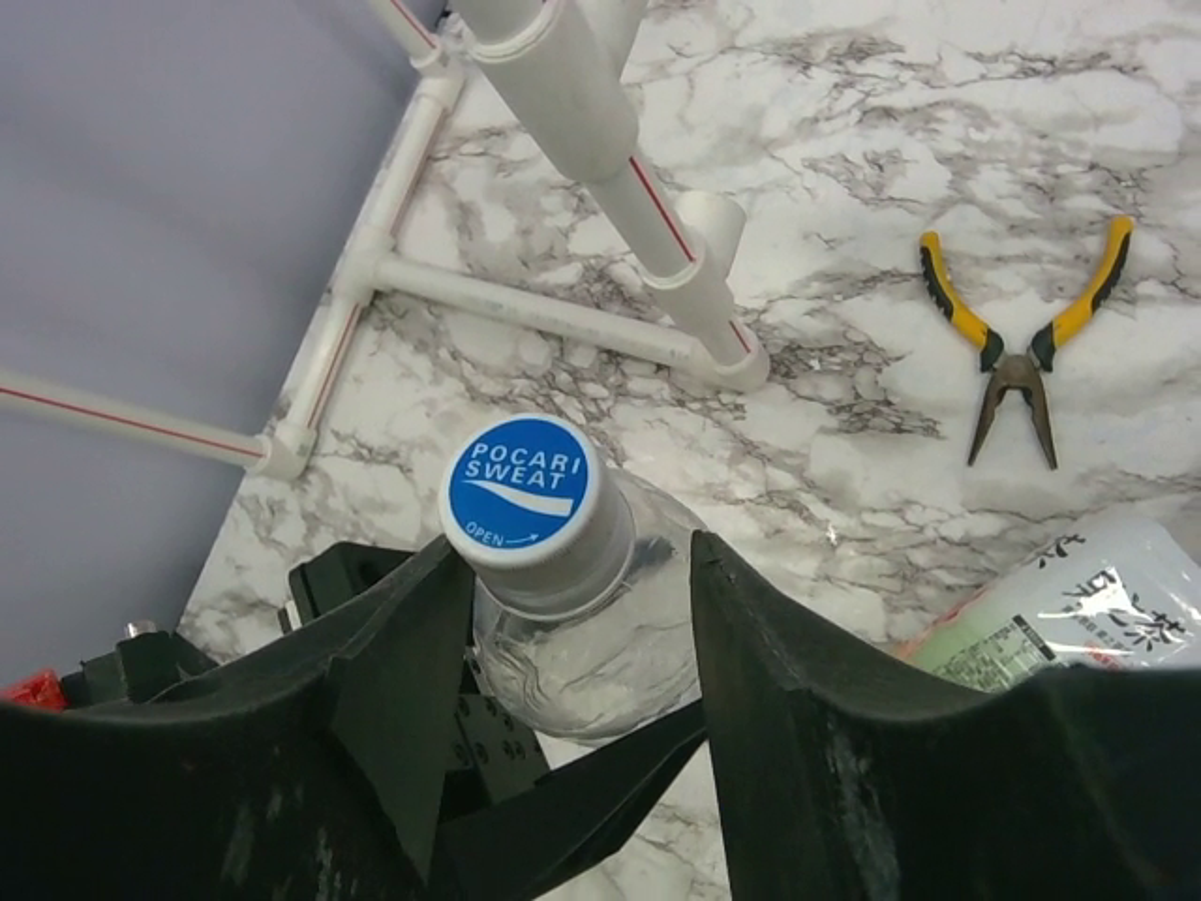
> If you measured the white cap at [532, 505] with a tape, what would you get along its longest side?
A: 0.014 m
B: 0.008 m
C: 0.038 m
D: 0.023 m
C
> Judging by the image, how wide do you think the white cap at [532, 505] is?
A: 0.027 m
B: 0.014 m
C: 0.054 m
A
> closer one? the yellow-handled pliers at [1016, 370] / the white cap at [532, 505]
A: the white cap
B: the yellow-handled pliers
A
